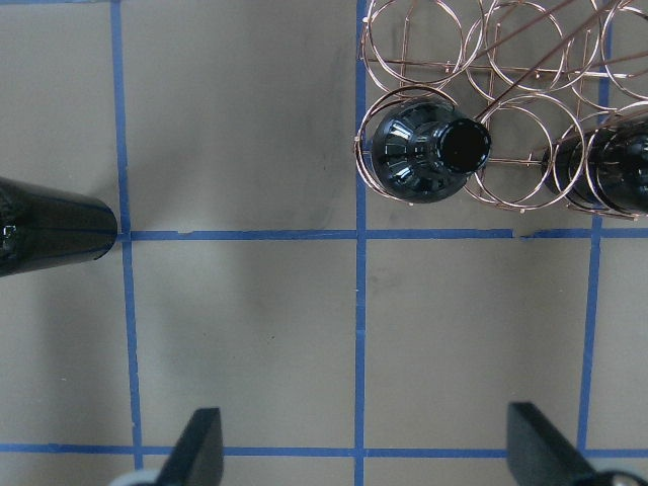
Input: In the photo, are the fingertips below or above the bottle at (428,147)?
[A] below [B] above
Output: A
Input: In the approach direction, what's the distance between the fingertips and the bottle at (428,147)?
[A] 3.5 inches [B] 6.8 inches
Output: A
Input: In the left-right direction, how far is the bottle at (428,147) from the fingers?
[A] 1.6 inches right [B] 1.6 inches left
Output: A
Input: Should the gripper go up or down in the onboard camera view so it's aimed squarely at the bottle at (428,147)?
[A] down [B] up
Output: B
